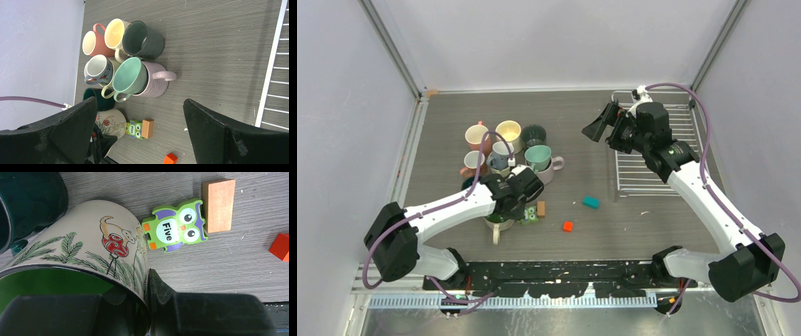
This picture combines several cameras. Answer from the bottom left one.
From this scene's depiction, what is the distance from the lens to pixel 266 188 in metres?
0.16

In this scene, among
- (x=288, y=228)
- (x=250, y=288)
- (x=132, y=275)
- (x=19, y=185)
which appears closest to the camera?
(x=132, y=275)

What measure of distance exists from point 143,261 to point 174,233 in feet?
0.23

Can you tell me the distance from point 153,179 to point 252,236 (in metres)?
0.14

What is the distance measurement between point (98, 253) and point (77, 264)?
0.048ft

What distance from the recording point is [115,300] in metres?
0.07

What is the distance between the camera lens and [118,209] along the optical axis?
148 millimetres

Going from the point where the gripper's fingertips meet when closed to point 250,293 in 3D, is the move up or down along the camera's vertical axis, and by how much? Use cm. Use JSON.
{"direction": "down", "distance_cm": 4.1}

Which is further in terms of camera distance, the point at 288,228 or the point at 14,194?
the point at 288,228

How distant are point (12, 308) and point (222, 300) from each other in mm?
48

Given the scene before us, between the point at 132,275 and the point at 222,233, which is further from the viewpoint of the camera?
the point at 222,233

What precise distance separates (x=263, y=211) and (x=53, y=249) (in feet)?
0.69

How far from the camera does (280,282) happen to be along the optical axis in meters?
0.21

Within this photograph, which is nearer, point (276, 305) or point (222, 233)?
point (222, 233)

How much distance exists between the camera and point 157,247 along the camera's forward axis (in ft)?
0.59

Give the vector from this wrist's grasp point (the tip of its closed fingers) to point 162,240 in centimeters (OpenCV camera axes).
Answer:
(2.5, -3.5, 2.6)

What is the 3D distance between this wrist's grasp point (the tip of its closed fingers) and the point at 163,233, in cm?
5.4

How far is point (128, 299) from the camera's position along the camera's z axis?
0.08 meters

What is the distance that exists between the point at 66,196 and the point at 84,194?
0.073 ft

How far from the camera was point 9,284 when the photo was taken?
9.5cm

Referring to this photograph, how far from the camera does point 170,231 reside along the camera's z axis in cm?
17.0

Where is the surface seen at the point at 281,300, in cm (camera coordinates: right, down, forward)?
(21.3, 7.0, 22.5)

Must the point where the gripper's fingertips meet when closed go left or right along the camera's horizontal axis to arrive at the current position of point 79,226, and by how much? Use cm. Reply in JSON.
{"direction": "left", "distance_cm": 4.2}

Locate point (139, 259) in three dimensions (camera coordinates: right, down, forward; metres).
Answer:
(-0.004, 0.003, 0.112)

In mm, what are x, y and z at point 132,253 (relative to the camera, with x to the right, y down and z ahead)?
(-8, -1, 107)

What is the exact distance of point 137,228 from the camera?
0.499ft

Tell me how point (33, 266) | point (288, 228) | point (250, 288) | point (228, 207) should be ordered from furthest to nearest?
point (250, 288), point (288, 228), point (228, 207), point (33, 266)
